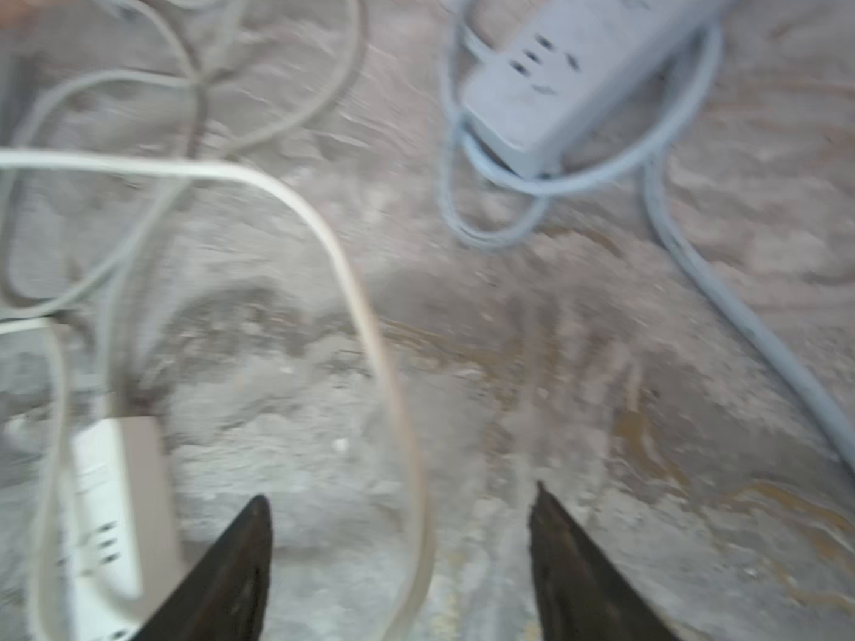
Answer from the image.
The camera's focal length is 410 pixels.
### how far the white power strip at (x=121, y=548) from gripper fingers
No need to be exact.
0.17 m.

